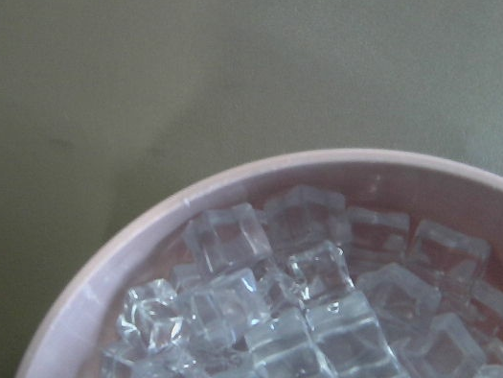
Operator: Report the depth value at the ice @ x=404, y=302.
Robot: 16.4 cm
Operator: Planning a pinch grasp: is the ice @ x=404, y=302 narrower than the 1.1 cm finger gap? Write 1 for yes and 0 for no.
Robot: 0
